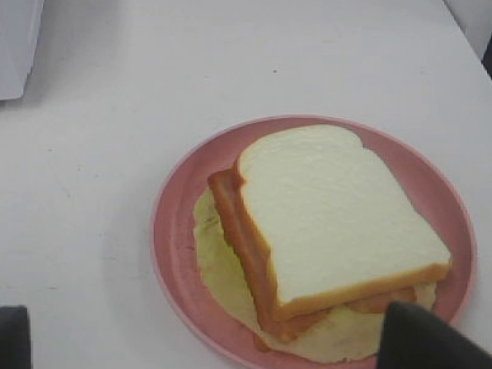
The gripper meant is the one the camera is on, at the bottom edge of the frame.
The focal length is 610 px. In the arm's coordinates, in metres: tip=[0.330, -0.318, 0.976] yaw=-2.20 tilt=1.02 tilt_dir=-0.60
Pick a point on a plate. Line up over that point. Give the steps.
Plate: pixel (181, 251)
Going straight down, the gripper lands: below the picture
Offset right in the picture ≈ -0.019 m
Offset up in the picture ≈ 0.172 m
Picture right, in the arm's axes = (cos(yaw), sin(yaw)) = (cos(-2.20), sin(-2.20)) = (-0.589, -0.808)
Picture up, in the arm's axes = (-sin(yaw), cos(yaw)) = (0.808, -0.589)
Move = offset right × picture right + offset up × picture up = -0.019 × (-0.589, -0.808) + 0.172 × (0.808, -0.589) = (0.150, -0.086) m
Goal = tip + move = (0.330, -0.318) + (0.150, -0.086) = (0.480, -0.404) m
Length of the move = √(0.150² + (-0.086)²) = 0.173 m
Lined up already (within 0.02 m)? 0.173 ≥ 0.02, so no
